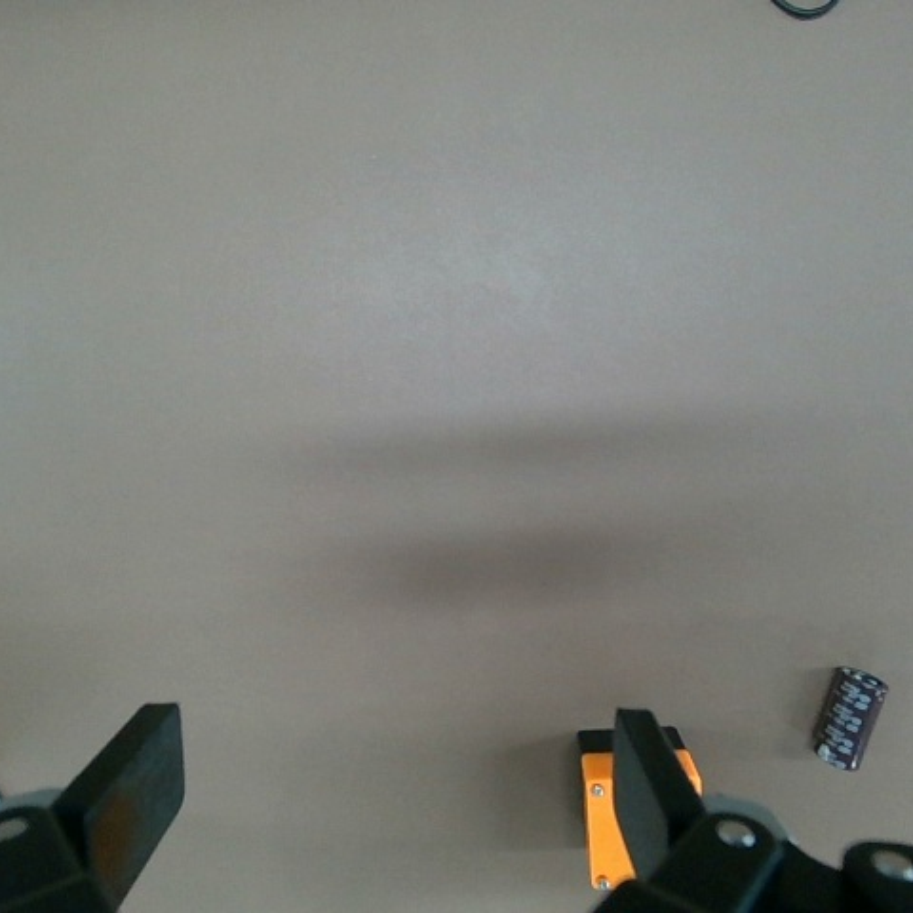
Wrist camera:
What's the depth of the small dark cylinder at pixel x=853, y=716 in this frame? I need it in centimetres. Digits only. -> 48.4
